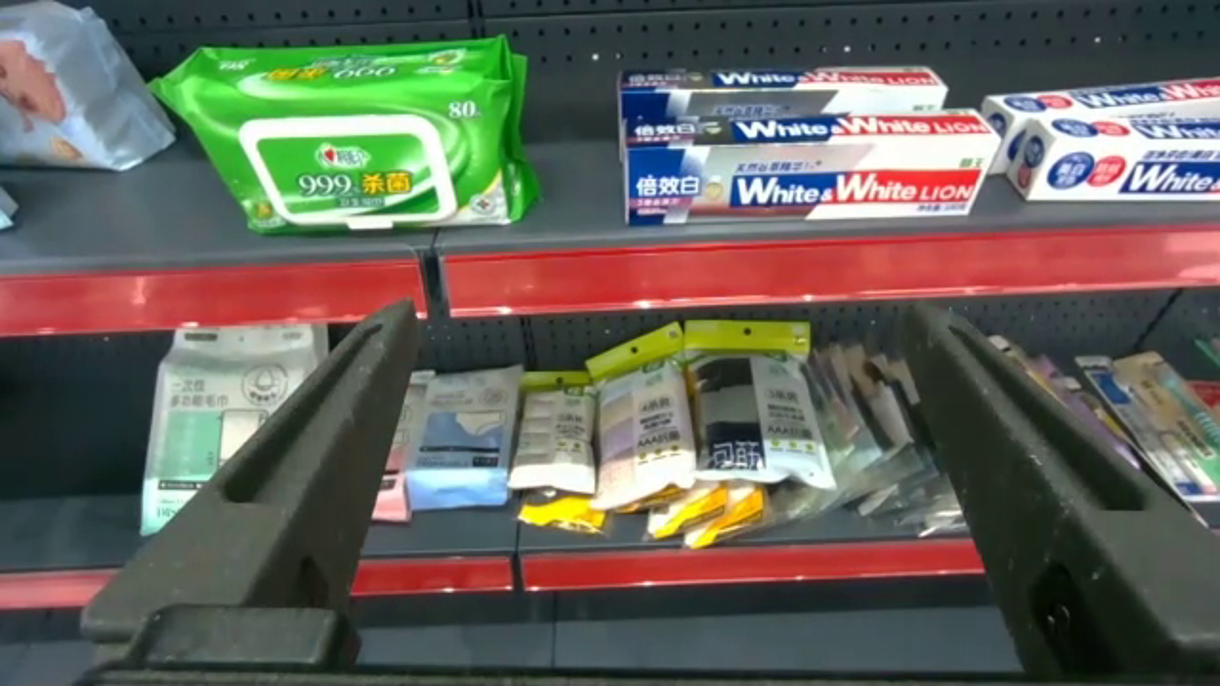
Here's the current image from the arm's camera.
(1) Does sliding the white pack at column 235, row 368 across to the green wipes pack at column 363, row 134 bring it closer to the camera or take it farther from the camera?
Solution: closer
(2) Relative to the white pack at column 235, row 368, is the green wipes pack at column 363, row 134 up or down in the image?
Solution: up
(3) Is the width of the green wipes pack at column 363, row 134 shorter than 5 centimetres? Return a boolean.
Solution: false
